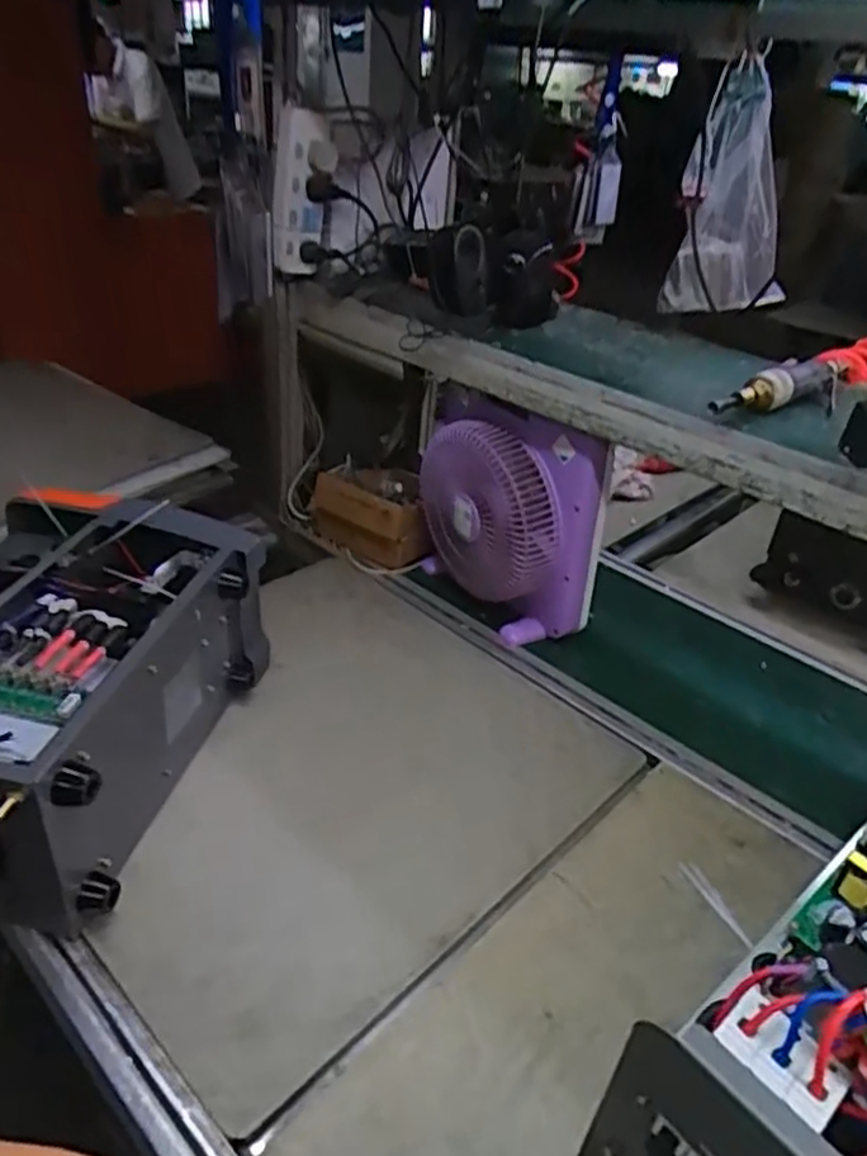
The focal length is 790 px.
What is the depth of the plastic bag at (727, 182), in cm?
107.9
